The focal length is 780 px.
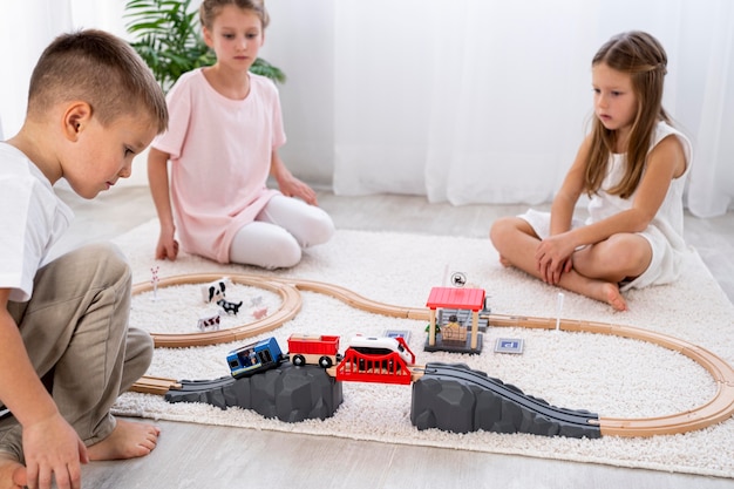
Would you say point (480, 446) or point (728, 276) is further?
point (728, 276)

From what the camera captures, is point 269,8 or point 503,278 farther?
point 269,8

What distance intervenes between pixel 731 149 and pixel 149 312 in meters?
1.96

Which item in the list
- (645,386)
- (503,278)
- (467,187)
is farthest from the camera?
(467,187)

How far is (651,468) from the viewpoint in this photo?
3.56 feet

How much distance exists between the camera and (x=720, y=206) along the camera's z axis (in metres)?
2.55

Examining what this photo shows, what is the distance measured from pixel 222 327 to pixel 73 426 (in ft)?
1.74

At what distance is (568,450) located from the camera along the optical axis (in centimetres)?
112

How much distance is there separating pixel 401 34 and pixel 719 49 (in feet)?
3.37

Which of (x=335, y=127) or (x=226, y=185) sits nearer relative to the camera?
(x=226, y=185)

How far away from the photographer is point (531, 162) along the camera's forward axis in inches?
106

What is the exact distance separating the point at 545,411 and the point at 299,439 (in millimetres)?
374

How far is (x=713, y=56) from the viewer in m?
2.44

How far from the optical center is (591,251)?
70.1 inches

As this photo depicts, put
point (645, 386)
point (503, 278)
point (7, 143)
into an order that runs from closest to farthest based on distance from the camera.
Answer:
point (7, 143)
point (645, 386)
point (503, 278)

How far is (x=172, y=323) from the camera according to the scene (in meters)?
1.59

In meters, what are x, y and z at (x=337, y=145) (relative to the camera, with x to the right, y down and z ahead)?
(-0.11, -0.35, 2.82)

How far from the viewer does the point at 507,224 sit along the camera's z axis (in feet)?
6.41

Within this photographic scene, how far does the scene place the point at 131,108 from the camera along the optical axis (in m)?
1.02

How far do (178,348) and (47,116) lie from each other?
23.4 inches

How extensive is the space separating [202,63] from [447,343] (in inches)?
57.1

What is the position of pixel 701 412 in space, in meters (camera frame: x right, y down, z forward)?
(0.52, 0.26, 1.21)

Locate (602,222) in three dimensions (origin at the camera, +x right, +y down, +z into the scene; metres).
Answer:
(0.54, -0.05, 1.79)
